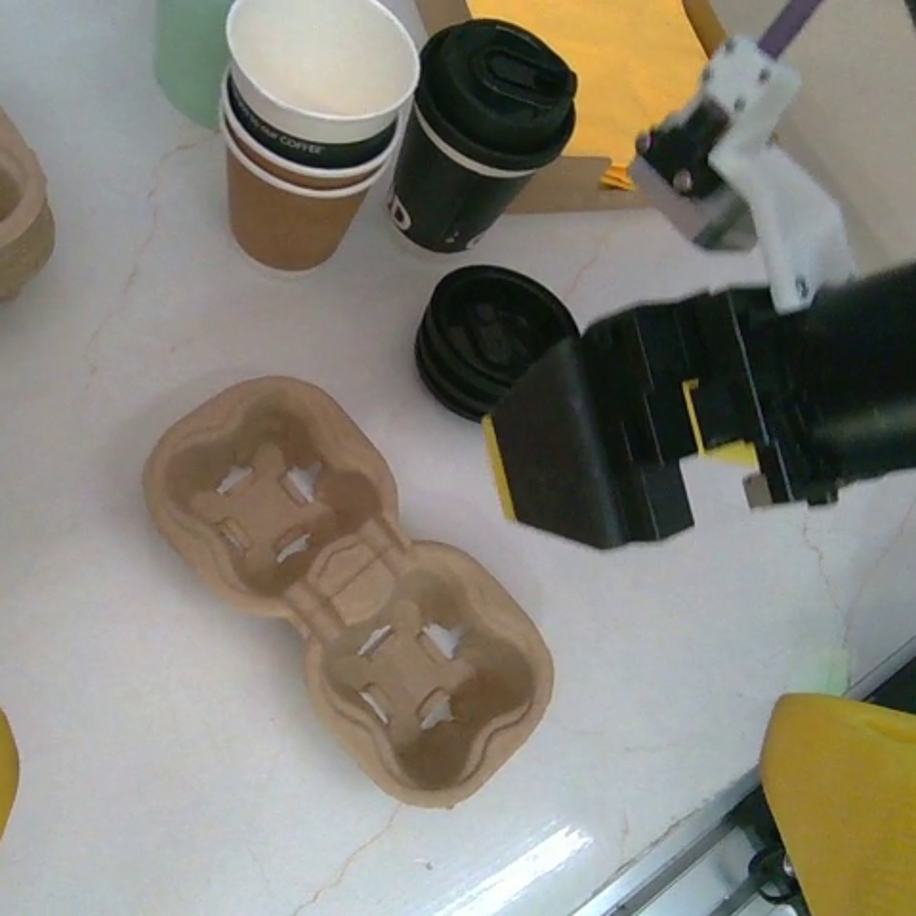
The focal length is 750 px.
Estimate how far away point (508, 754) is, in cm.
33.3
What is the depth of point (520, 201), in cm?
49.5
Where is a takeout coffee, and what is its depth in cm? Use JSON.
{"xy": [479, 138], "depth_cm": 37.2}
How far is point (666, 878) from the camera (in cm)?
37.4
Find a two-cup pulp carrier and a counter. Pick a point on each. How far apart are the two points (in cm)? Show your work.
Two-cup pulp carrier: pixel (346, 582), depth ≈ 34.3 cm
Counter: pixel (88, 745), depth ≈ 32.9 cm
Difference across the image ≈ 13.3 cm
Depth difference = 34.3 - 32.9 = 1.4 cm
Distance = sqrt(difference across the image^2 + depth difference^2) = sqrt(13.3^2 + 1.4^2) = 13.4 cm
